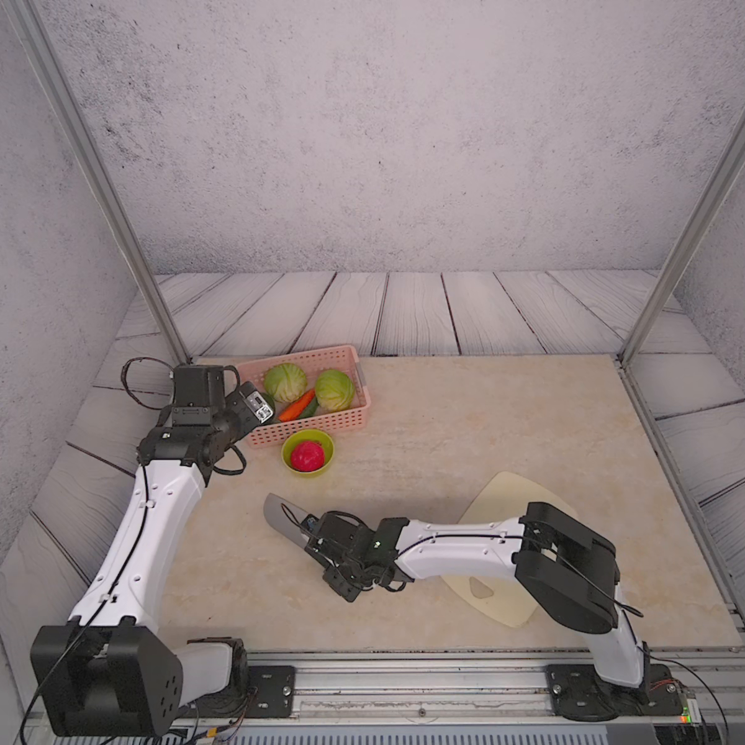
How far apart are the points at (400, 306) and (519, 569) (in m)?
0.777
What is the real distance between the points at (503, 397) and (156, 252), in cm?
87.2
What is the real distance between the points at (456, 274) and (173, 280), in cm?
65.9
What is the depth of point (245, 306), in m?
1.148
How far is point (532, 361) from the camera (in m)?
1.238
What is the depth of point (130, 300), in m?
1.033
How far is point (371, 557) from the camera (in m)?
0.637
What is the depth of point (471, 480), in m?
1.003
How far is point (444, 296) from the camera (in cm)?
113.0
